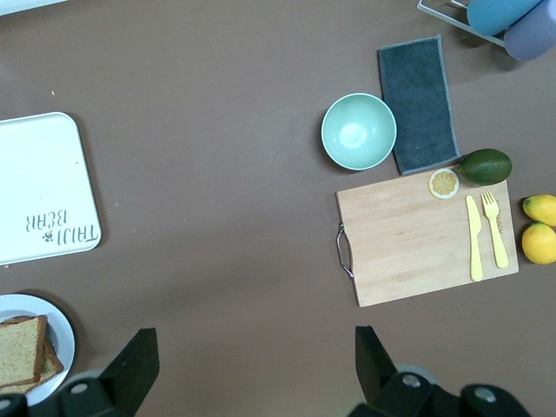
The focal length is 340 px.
Need depth of the plate located at (62, 322) from the camera. Measure in centimeters. 65.3 cm
Quick one: depth of the point at (514, 146)? Measure in centimeters. 64.8 cm
Find the depth of the point at (467, 26). Measure in centimeters. 61.1 cm
Compute the depth of the point at (81, 49) in camera coordinates. Measure in centimeters. 61.2 cm
